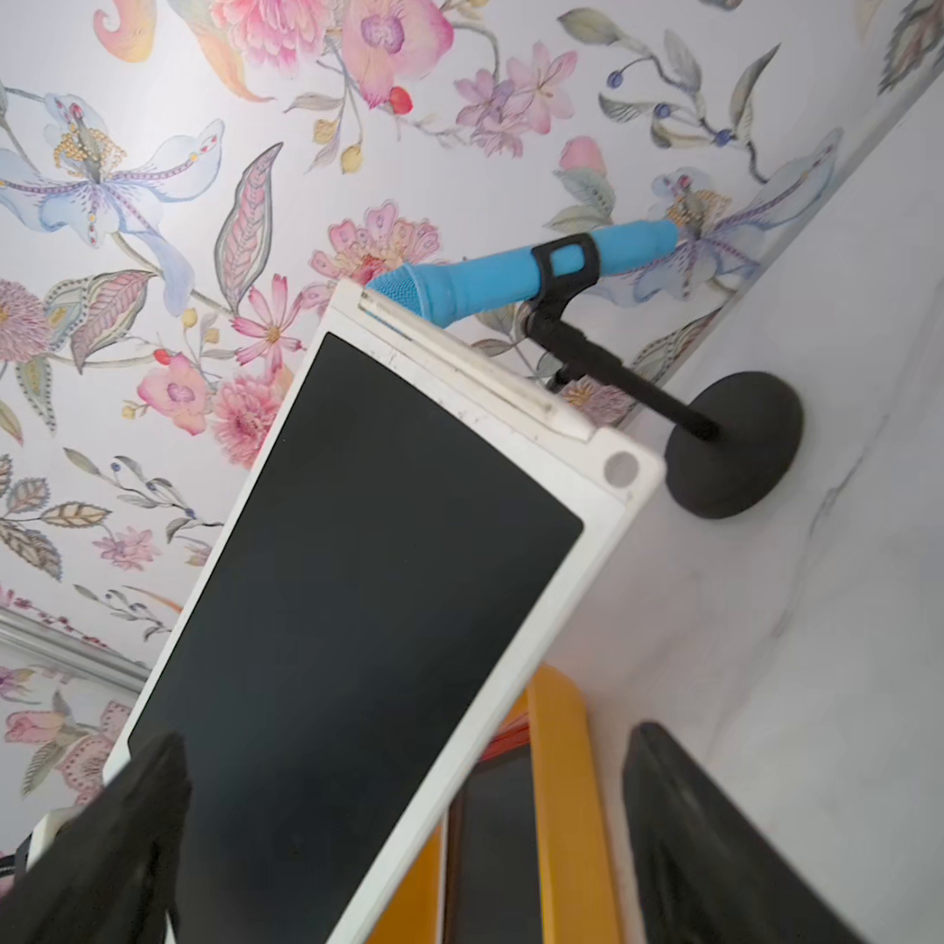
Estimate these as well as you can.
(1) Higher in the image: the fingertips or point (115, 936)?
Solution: the fingertips
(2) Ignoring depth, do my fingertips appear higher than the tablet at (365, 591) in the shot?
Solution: no
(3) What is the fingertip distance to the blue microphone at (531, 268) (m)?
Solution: 0.355
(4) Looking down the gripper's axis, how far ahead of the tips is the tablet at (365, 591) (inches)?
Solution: 3.1
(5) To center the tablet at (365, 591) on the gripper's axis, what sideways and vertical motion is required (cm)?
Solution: 1.1 left, 3.1 down
